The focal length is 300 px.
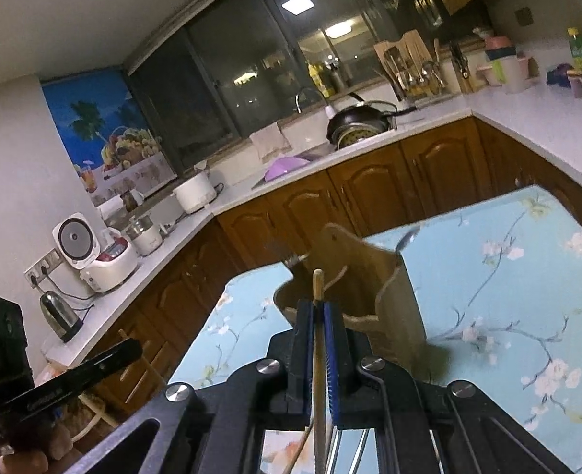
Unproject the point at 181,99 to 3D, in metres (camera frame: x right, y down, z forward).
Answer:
(-0.923, -1.123, 2.137)

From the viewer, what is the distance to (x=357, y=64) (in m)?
1.775

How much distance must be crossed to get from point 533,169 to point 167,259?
4.521ft

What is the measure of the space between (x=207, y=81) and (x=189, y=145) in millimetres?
563

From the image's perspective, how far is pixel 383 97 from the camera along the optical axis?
151.7 cm

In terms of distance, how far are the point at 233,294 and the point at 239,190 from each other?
1141mm

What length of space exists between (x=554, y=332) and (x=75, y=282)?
1623mm

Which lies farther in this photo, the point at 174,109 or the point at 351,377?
the point at 174,109

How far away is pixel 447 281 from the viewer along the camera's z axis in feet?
1.232

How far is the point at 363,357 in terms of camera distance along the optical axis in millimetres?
83

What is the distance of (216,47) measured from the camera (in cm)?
189.4

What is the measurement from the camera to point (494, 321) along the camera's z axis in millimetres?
275

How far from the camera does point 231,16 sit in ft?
5.714

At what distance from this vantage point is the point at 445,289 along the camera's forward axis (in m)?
0.366

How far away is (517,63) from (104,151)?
2412 mm

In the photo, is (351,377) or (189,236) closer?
(351,377)

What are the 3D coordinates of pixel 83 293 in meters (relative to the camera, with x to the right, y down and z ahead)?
(-1.019, 0.279, 1.156)

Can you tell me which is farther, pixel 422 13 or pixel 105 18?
pixel 422 13

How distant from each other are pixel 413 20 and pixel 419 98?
81.9 centimetres

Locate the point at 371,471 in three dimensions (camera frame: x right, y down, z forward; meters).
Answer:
(0.073, 0.228, 0.211)

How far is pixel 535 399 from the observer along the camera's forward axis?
17.0 centimetres

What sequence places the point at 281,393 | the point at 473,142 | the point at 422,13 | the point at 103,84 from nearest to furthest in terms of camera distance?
the point at 281,393, the point at 473,142, the point at 422,13, the point at 103,84

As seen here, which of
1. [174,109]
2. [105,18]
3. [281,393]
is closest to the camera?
[281,393]
